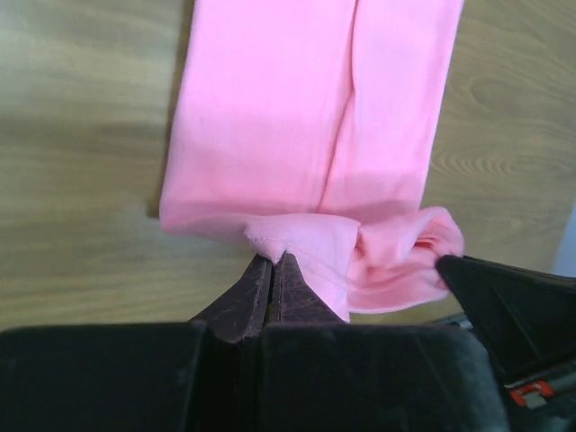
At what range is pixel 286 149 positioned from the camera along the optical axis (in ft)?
0.769

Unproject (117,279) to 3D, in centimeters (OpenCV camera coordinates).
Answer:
(-10.0, 3.4, 20.1)

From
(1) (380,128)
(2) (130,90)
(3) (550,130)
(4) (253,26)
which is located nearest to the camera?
(2) (130,90)

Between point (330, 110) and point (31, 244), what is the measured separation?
0.637ft

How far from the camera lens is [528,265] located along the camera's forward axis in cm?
52.1

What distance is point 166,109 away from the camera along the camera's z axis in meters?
0.189

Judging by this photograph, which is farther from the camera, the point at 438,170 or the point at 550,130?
the point at 550,130

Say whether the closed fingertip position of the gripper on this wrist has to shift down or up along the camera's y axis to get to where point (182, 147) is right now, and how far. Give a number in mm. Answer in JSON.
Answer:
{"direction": "up", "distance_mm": 58}

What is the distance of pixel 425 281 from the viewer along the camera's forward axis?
24.0 cm

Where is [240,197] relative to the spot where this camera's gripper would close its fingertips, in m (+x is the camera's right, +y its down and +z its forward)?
(-0.026, -0.031, 0.075)

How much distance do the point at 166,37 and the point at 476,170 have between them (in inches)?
12.86

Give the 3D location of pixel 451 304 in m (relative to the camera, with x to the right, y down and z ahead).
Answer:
(0.197, 0.102, 0.428)

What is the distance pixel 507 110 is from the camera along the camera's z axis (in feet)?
1.215

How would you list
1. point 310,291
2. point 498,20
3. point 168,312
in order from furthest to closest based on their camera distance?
point 498,20 → point 168,312 → point 310,291

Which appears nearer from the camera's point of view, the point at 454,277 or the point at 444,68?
the point at 454,277

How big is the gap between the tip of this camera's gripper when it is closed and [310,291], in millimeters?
51

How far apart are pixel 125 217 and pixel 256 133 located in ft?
0.299

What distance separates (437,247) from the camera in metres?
0.242

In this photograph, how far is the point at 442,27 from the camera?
0.279 metres

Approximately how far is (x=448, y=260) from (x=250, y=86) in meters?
0.172

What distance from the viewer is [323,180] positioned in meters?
0.257

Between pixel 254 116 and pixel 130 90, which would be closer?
pixel 130 90

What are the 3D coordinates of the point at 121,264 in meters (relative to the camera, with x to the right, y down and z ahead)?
(-0.096, 0.025, 0.200)

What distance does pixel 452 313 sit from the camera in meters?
0.436

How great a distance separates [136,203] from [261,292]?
127 millimetres

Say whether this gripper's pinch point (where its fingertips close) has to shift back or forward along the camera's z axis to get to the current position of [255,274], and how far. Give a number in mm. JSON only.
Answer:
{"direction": "back", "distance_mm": 37}

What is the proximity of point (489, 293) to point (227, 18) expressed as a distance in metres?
0.226
